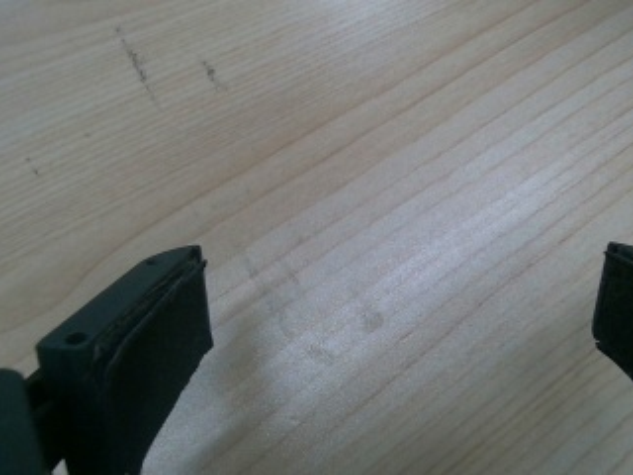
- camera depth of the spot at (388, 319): 116mm
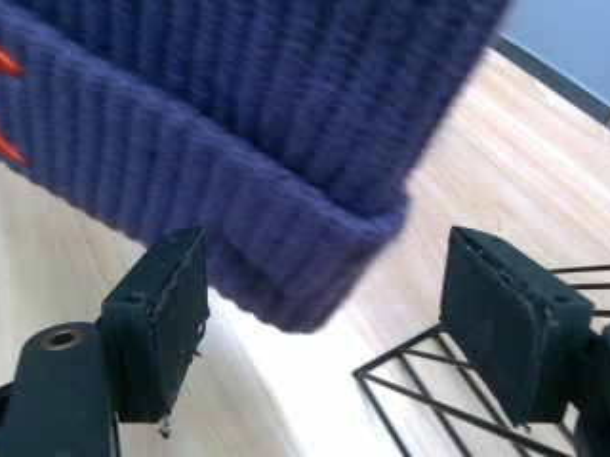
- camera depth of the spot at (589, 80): 1289mm
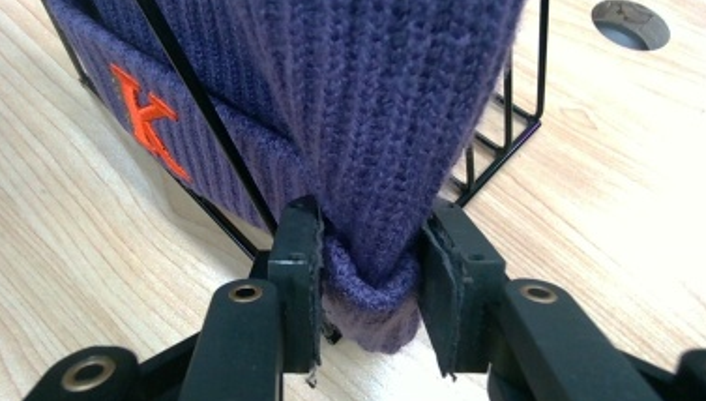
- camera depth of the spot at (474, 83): 70mm
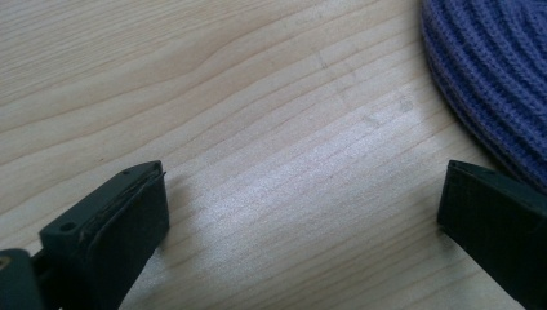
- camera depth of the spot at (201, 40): 123mm
